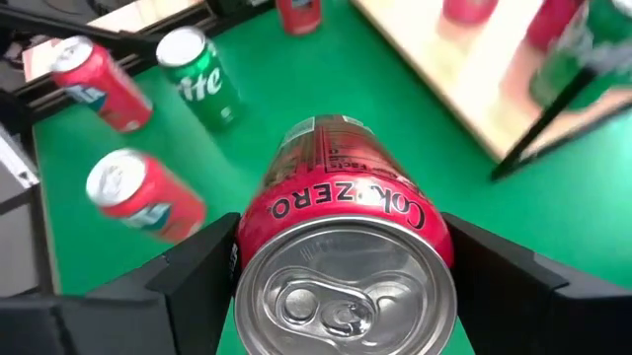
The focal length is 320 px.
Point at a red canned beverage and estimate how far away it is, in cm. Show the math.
Pixel: (89, 74)
Opposite edges: (84, 103), (118, 65)
Apparent size = sqrt((118 - 84)**2 + (103 - 65)**2) = 51 px
Real size ~ 6.1 cm
Depth = focal length * real size / apparent size = 320 * 6.1 / 51 = 38.3 cm
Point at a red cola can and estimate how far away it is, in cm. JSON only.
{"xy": [346, 290], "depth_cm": 7.6}
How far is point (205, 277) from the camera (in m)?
0.074
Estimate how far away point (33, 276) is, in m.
0.382
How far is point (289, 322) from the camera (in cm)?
7.8
